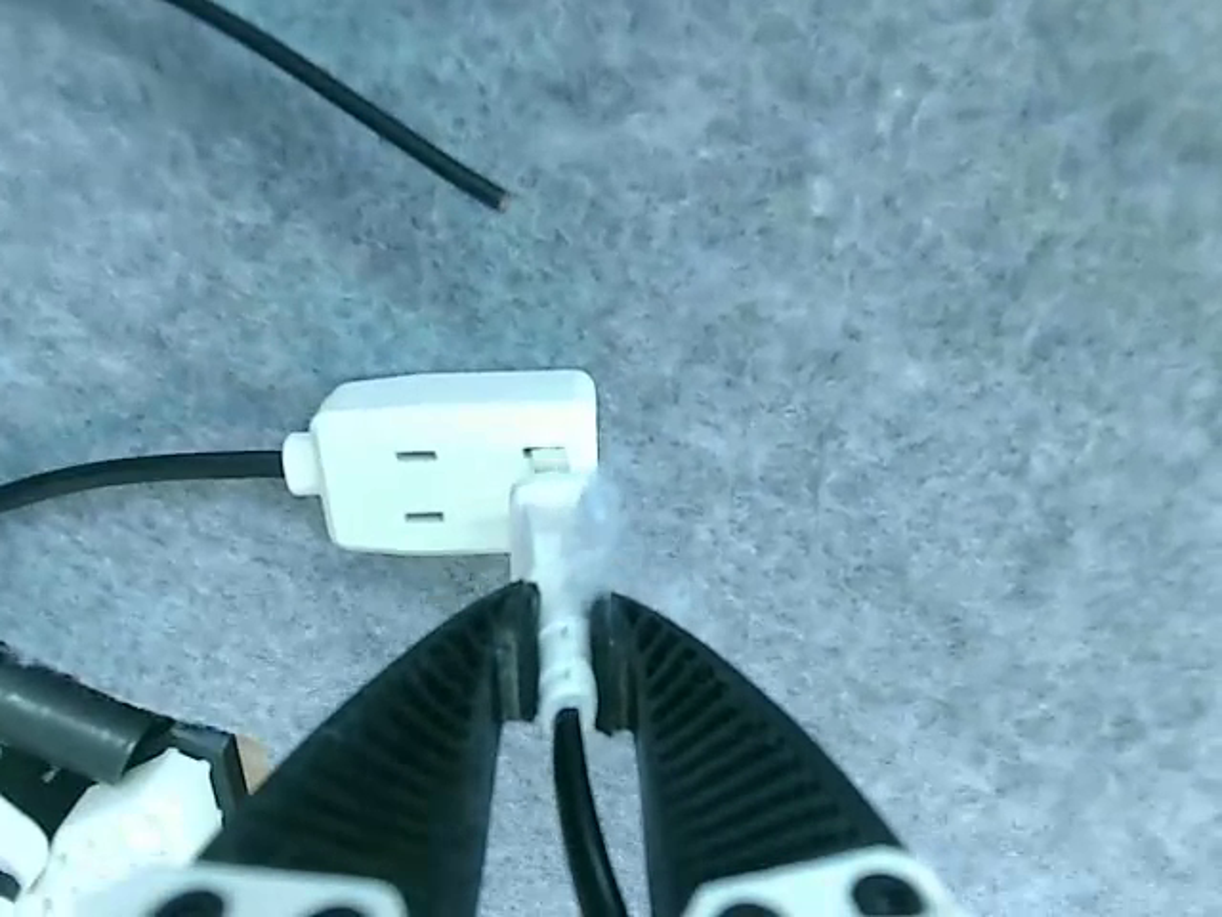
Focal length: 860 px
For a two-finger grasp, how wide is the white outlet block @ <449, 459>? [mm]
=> 32 millimetres
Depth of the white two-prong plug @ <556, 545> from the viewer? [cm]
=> 13.2 centimetres
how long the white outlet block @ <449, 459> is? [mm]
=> 57 millimetres
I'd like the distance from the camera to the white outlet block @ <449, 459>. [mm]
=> 147 millimetres
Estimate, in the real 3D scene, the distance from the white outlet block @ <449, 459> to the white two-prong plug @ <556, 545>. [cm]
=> 2.8 centimetres
